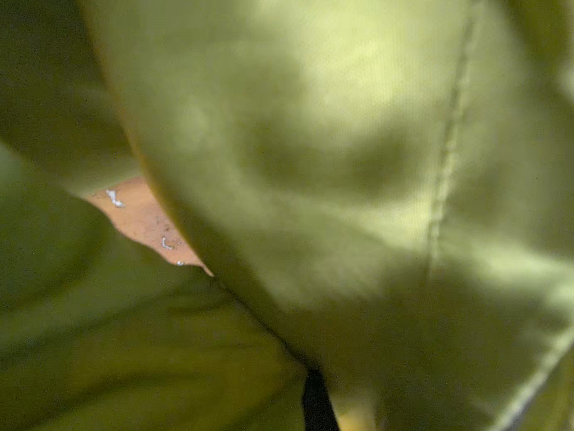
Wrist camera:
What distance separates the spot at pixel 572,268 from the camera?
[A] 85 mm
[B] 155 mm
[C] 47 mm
C

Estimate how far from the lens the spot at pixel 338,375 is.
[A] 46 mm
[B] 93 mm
B

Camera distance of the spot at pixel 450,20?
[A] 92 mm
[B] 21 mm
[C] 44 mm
C

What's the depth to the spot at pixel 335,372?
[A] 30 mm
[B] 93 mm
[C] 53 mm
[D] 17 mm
B

